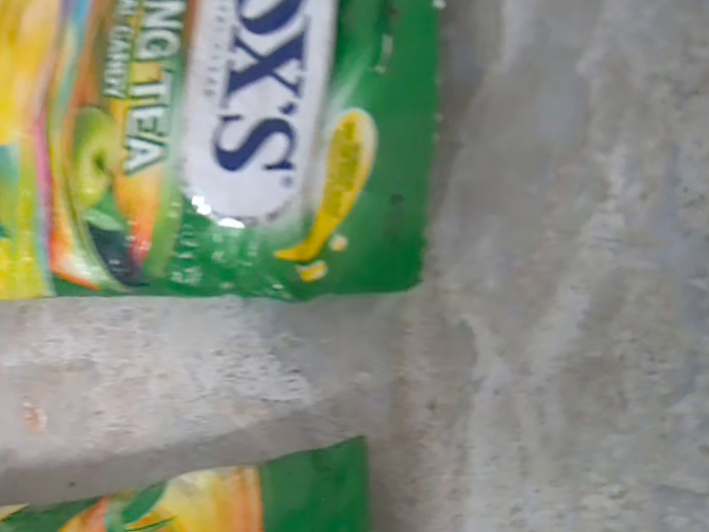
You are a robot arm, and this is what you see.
<question>Could you estimate how far the spot at column 293, row 176 is from the camera? No need to be exact.</question>
<answer>Around 18 cm</answer>
<question>Any idea how far the spot at column 669, row 50 is from the spot at column 403, row 430? No need to be exact.</question>
<answer>Around 9 cm</answer>
<question>What's the range from the camera to the spot at column 403, row 430? No need to be exact.</question>
<answer>Around 18 cm</answer>
<question>Give me the depth of the spot at column 669, row 50. No need to be exact.</question>
<answer>Around 19 cm</answer>
